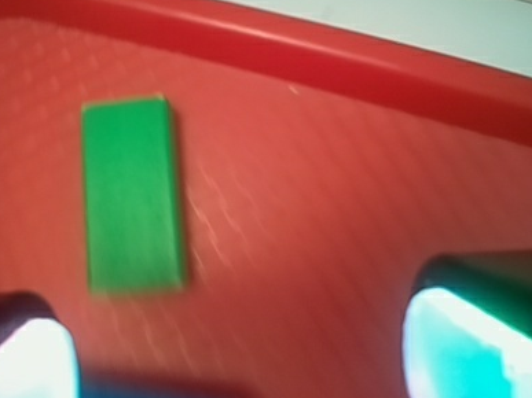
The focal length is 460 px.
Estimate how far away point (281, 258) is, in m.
0.151
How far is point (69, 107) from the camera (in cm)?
16.5
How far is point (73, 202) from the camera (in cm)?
15.8
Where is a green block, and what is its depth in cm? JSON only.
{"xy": [132, 190], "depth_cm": 14.3}
